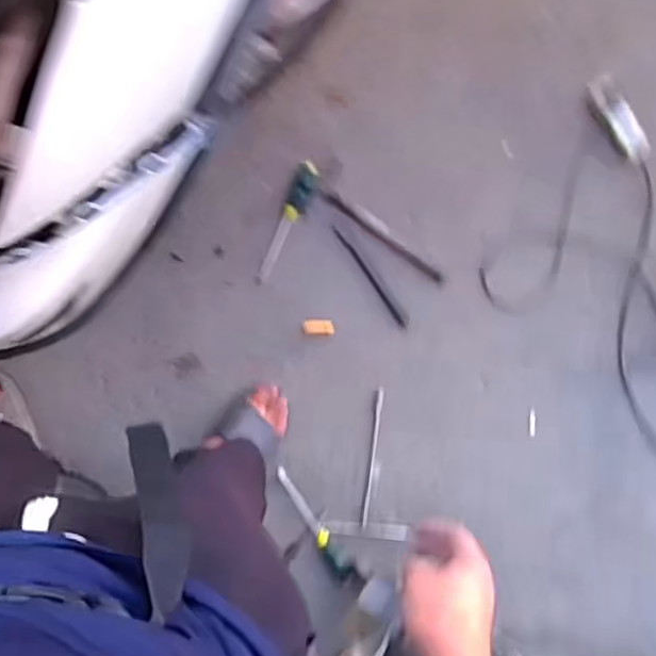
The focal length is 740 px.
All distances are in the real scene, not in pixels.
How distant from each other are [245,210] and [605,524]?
3.110 feet

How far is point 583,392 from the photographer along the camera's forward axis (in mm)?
1513

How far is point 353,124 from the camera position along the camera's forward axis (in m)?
1.415

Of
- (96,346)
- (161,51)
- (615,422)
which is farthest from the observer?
(615,422)

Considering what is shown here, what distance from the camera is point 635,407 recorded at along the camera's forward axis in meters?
1.595

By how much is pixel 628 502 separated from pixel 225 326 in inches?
34.81

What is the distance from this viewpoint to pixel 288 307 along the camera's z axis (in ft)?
4.644

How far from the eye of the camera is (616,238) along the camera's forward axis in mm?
1528

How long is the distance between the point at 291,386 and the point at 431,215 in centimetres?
42.9

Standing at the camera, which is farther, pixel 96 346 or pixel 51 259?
pixel 96 346

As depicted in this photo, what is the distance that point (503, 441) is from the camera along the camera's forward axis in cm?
147.5

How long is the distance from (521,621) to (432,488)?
29.3 cm

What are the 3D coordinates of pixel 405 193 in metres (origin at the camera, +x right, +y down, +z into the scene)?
(0.149, -0.261, 1.435)

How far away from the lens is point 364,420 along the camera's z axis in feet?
4.729

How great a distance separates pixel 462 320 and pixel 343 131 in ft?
1.424

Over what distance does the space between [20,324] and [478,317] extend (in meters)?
0.924

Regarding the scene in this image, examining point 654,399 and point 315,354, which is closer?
point 315,354

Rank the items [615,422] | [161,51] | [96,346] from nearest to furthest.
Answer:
[161,51] < [96,346] < [615,422]

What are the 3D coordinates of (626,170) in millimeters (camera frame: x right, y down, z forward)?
(609, -321, 1519)

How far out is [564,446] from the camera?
150.2 cm

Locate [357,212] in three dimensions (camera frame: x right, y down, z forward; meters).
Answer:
(0.056, -0.223, 1.430)

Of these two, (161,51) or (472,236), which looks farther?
(472,236)

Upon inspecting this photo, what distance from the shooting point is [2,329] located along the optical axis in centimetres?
79.2
